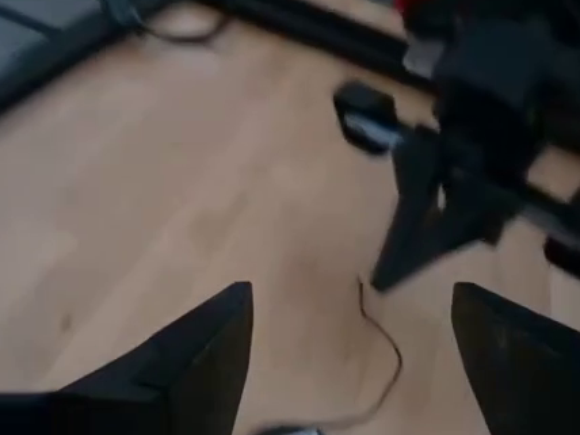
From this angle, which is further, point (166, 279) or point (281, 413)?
point (166, 279)

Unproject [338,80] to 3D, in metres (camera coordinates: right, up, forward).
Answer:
(0.056, 0.157, 0.504)

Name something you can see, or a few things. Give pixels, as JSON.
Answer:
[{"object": "wire", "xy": [399, 363]}]

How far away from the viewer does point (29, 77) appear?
38.9 cm

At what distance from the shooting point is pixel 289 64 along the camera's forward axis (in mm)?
508

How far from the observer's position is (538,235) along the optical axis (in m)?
0.402

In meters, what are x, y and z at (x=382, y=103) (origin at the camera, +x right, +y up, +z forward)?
(0.056, 0.069, 0.263)

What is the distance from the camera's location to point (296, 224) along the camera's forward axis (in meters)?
0.357

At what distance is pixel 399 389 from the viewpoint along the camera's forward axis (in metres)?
0.283

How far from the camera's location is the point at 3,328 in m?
0.266

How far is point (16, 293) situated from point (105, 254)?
5.6 centimetres

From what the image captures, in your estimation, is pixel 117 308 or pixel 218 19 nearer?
pixel 117 308

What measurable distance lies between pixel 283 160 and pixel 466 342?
322 mm

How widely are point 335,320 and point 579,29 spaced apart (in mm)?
223

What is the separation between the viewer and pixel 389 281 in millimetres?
236

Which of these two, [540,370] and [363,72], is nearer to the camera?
[540,370]

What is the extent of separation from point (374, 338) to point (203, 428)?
0.811 ft

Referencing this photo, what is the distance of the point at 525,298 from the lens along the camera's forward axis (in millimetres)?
351
